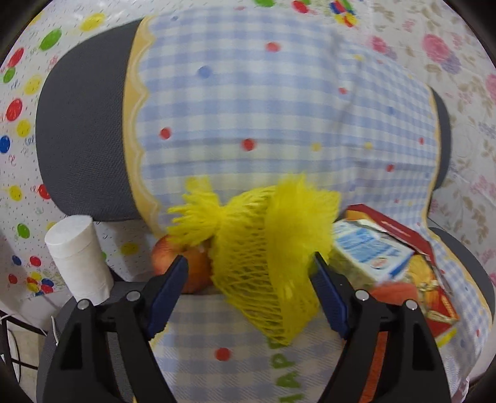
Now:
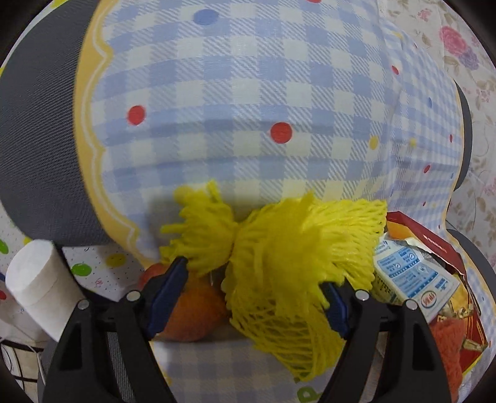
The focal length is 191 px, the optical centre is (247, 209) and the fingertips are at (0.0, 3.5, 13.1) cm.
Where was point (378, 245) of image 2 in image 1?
[336, 227]
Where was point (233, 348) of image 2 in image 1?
[221, 301]
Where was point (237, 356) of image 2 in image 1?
[223, 308]
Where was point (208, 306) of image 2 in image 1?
[201, 267]
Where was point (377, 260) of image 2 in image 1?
[335, 238]
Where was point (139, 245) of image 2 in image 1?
[158, 217]
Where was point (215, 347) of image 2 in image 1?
[206, 299]
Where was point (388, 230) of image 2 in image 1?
[348, 216]
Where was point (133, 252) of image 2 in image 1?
[152, 225]
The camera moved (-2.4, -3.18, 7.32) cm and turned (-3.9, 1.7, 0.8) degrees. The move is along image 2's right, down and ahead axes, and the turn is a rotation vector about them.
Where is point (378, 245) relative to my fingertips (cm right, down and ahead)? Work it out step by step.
Same point in image 1: (336, 227)
Lens distortion: too large to triangulate
Estimated depth ≈ 15.6 cm
Right of the camera ≈ 13.1 cm
Down from the camera ≈ 3.6 cm
From the fingertips = (right, down, depth) − fingertips = (13.1, 3.6, 15.6) − (0.0, 3.5, 13.1) = (13.1, 0.1, 2.5) cm
Between the fingers? no
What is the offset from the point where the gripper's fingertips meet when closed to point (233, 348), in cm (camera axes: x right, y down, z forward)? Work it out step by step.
Same point in image 1: (221, 301)
Lens distortion: too large to triangulate
Estimated depth ≈ 14.3 cm
Right of the camera ≈ -1.2 cm
Down from the camera ≈ 12.9 cm
From the fingertips = (right, down, depth) − fingertips = (-1.2, 12.9, 14.3) − (0.0, 3.5, 13.1) = (-1.2, 9.4, 1.2) cm
Between the fingers? no
